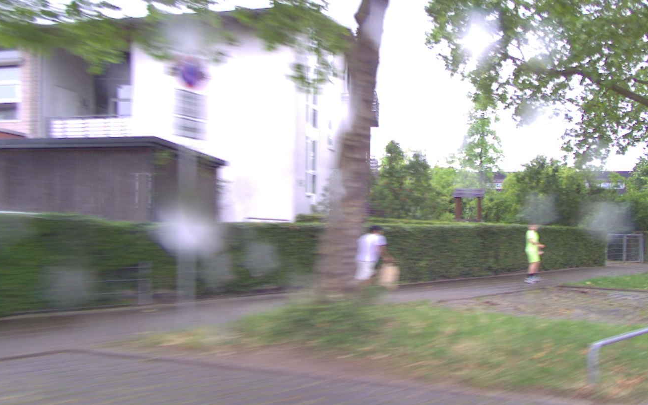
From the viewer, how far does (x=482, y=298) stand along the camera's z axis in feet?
32.2

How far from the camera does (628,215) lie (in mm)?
22773

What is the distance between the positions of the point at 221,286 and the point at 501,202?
85.6 feet

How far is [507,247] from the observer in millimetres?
14521

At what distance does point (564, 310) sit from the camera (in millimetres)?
8619

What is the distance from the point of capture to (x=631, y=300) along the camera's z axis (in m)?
9.75

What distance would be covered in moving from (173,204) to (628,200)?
22.7 m

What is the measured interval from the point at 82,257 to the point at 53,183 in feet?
11.2

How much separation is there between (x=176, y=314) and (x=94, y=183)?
420cm

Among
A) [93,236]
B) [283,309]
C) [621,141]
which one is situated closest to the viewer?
[283,309]

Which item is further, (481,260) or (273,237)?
(481,260)

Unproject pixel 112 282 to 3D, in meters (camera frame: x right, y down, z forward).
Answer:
(-3.50, 1.30, 8.61)

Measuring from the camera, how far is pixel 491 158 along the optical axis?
34.9m

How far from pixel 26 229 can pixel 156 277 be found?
2017 mm

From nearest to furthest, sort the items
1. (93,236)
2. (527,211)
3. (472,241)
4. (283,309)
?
(283,309) < (93,236) < (472,241) < (527,211)

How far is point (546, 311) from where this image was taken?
28.3ft

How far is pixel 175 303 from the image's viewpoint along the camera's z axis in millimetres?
8796

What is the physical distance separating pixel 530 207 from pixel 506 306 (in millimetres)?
10798

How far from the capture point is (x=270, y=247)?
10080 mm

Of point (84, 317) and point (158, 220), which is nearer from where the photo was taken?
point (84, 317)

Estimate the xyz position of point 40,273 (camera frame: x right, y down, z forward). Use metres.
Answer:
(-4.24, 1.06, 7.91)

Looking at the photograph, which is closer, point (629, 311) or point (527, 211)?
point (629, 311)

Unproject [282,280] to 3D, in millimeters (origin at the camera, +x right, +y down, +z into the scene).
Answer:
(-831, 1546, 10178)
